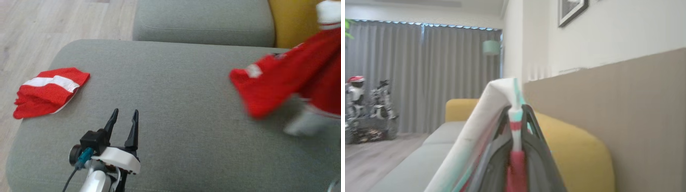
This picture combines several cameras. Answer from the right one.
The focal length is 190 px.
Relative to the camera, pixel column 375, row 66 sits at a depth of 11ft.
The distance of pixel column 647, row 162 from the white wall at pixel column 651, row 20 is about 2ft.
Seen from the camera, pixel column 540, row 56 lies at a depth of 6ft.
Between pixel column 593, row 11 and the white wall at pixel column 651, row 20, the one that comes first in depth is the white wall at pixel column 651, row 20.
Of pixel column 408, row 84 and pixel column 647, row 162, nearest the camera position is pixel column 647, row 162.
In this image, the depth of pixel column 394, row 42 is roughly 11ft.
Pixel column 375, row 66 and pixel column 593, row 11 are 12ft apart.
distance from pixel column 399, row 175 to pixel column 394, row 42 is roughly 11ft
